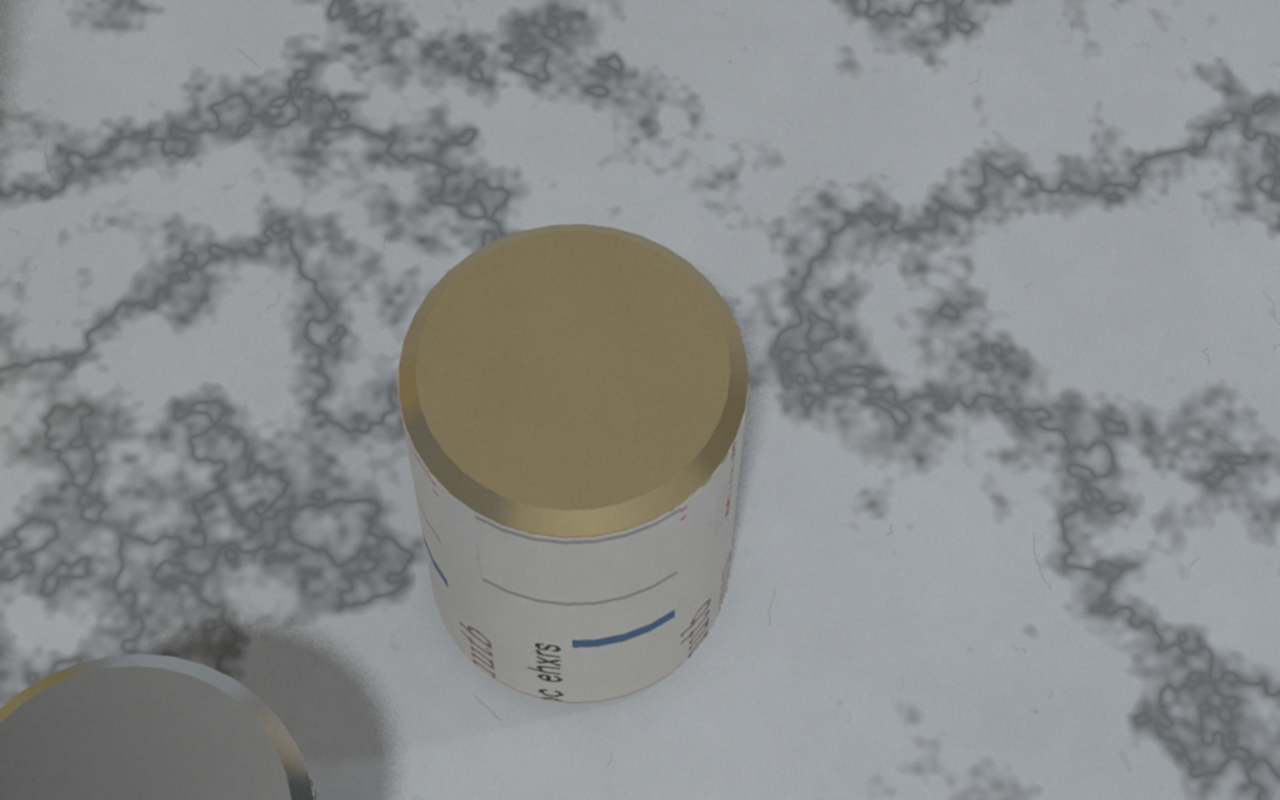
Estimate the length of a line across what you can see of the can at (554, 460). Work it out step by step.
Physical size ≈ 7.2 cm
Edges: (407, 445), (737, 480)
Size in pixels = √((737 − 407)² + (480 − 445)²) = 332 px
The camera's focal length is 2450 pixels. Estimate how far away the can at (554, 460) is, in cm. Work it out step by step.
Depth = focal length × physical size ÷ size in pixels = 2450 × 7.2 ÷ 332 = 53.1 cm
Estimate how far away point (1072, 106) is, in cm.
67.4
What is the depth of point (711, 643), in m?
0.60
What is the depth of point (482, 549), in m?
0.52
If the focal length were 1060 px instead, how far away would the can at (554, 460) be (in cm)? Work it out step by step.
Depth = focal length × physical size ÷ size in pixels = 1060 × 7.2 ÷ 332 = 23.0 cm
